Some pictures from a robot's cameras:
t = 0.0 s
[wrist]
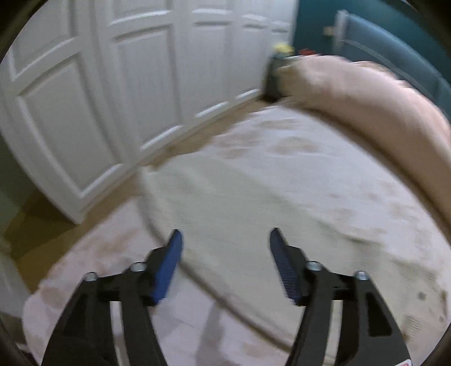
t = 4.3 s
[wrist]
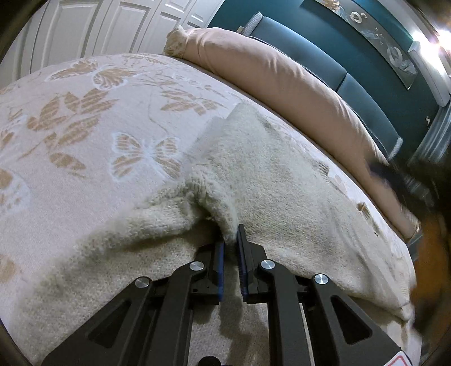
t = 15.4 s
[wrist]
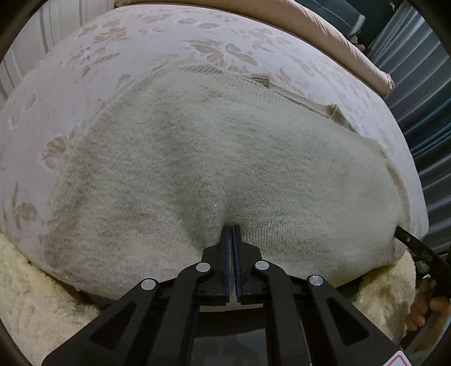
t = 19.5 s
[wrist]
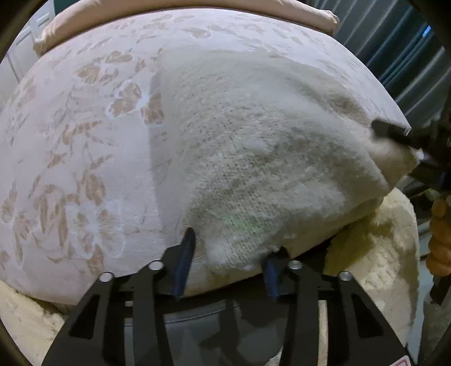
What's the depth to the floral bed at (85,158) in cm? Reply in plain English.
Somewhere near 14.7 cm.

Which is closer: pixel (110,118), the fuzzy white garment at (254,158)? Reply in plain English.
Going with the fuzzy white garment at (254,158).

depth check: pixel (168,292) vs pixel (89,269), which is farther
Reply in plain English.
It's pixel (89,269).

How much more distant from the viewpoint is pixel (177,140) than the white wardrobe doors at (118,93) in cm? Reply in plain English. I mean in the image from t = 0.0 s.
I'd say 44.5 cm.

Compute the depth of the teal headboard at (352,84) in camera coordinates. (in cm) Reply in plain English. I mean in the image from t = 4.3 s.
The camera is 100.0 cm from the teal headboard at (352,84).

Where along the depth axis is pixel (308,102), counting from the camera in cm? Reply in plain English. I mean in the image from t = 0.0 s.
It's roughly 39.0 cm from the lens.

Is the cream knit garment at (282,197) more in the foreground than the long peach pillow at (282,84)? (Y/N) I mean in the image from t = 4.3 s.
Y

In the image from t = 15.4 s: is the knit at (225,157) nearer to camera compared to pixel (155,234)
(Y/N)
N

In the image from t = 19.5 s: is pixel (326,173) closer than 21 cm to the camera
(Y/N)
Y

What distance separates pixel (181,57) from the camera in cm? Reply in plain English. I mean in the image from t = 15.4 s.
Somewhere near 22.0 cm.

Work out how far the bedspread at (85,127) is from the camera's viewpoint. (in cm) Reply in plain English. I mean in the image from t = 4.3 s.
Maybe 9.8 cm.

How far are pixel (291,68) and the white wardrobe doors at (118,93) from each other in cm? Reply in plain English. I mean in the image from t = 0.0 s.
I get 66.3 cm.

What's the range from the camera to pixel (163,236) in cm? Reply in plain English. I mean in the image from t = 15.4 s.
I'd estimate 10.7 cm.

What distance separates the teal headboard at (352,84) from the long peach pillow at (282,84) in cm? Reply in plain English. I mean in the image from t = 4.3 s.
Roughly 121.6 cm in a straight line.

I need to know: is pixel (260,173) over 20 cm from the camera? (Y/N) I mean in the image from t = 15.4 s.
N

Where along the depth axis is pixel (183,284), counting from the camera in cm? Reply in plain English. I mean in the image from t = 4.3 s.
I'd estimate 6.3 cm.

